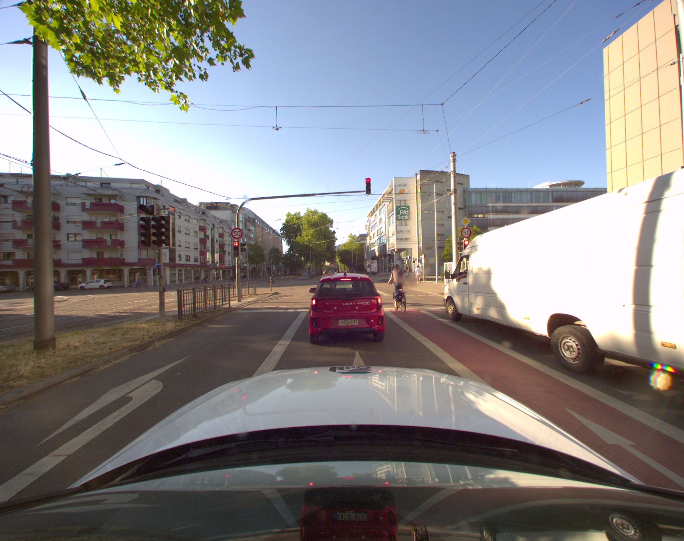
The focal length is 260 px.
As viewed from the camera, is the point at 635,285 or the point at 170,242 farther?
the point at 170,242

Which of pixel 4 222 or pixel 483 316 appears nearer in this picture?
pixel 483 316

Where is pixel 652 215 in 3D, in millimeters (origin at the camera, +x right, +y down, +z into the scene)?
(3497, -605, 2924)

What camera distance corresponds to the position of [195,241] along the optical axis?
185 ft

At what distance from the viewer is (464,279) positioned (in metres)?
7.04

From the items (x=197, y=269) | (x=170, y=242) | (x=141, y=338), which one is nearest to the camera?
(x=141, y=338)

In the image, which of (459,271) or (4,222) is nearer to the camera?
(459,271)

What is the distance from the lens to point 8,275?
41.0m

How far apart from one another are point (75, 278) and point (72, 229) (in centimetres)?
859

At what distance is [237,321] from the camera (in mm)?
7986

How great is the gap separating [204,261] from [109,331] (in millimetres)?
59149

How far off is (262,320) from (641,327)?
7954 mm

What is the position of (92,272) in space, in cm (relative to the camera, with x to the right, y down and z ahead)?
(-4302, 60, 4331)

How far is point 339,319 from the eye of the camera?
5.15 meters

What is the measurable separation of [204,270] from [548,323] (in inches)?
2637

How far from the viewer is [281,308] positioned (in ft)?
35.3

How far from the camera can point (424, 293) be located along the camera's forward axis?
16733mm

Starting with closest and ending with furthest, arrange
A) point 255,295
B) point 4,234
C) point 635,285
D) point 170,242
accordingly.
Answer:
1. point 635,285
2. point 170,242
3. point 255,295
4. point 4,234

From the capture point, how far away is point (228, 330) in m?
6.84

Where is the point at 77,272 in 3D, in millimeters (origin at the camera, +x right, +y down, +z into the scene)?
(-50620, 698, 48098)

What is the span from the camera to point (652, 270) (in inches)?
113

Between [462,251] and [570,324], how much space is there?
142 inches

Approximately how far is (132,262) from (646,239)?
53.3 metres
